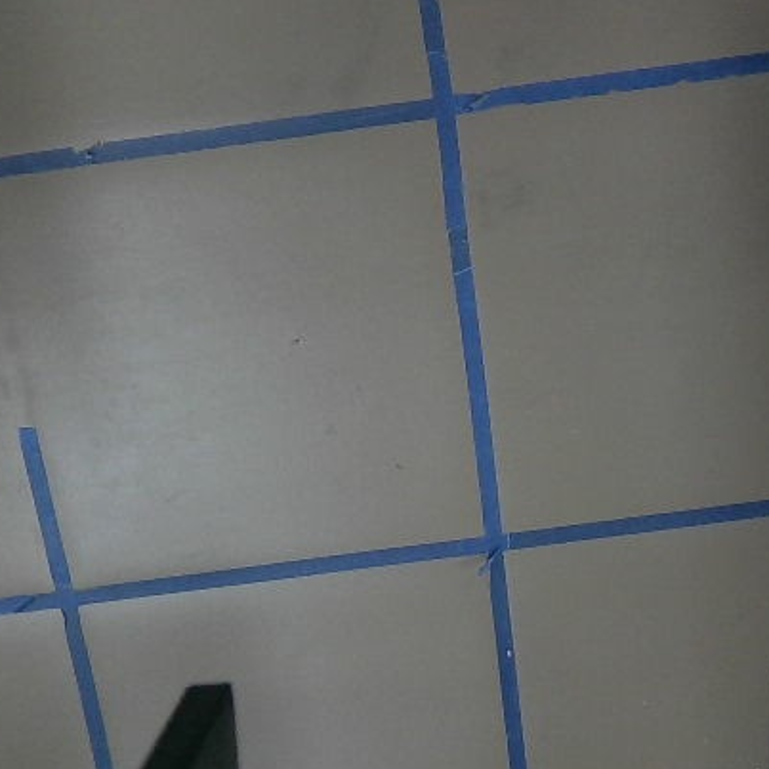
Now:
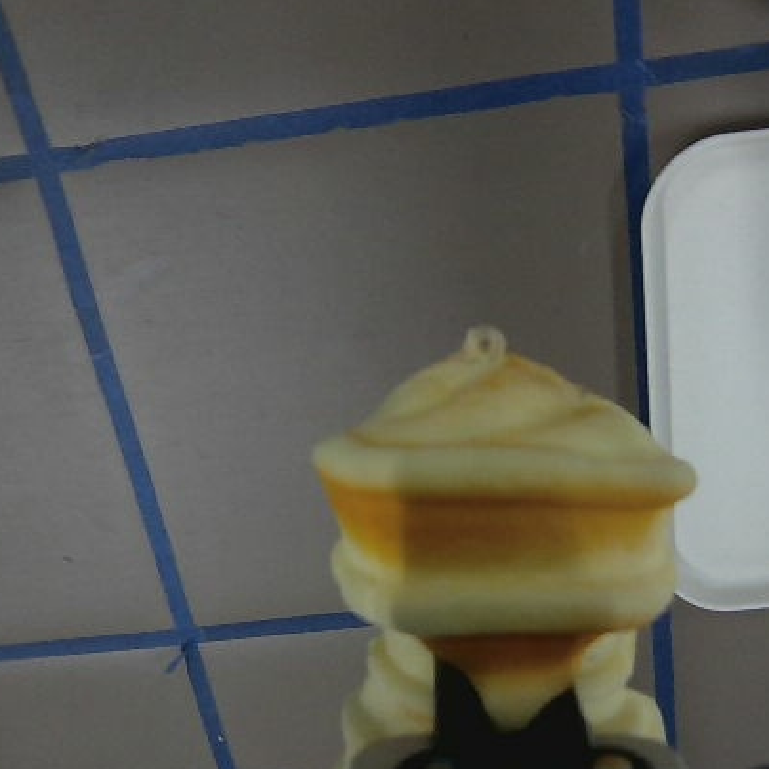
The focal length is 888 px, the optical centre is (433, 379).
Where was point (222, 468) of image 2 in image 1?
[549, 376]
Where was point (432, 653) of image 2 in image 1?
moved
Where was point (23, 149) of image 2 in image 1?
[430, 95]
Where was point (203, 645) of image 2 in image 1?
[507, 553]
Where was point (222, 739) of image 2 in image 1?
[509, 650]
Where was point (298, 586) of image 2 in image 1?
[601, 491]
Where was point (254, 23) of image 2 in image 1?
[627, 0]
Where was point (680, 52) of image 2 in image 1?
out of view
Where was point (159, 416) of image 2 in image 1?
[503, 328]
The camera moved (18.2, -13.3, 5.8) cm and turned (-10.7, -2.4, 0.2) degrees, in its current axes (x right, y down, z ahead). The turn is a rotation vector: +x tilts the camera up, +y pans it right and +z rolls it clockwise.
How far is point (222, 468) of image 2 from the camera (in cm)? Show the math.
Same point in image 1: (549, 376)
Lens distortion: small
Corrected for the turn = (549, 376) rotated by (10.7, 2.4, -0.2) degrees = (589, 207)
Disparity in x = 589 - 222 = 367 px
Pixels from centre = 589 - 433 = 156 px
Depth = (focal length × move right - pixels from centre × move ahead) / disparity = (888 × 18.2 - 156 × 5.8) / 367 = (16161.6 - 904.8) / 367 = 15256.8 / 367 = 41.6 cm
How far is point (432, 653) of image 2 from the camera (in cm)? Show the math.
Same point in image 1: it moved, so can't triangulate
Depth ≈ 13.9 cm
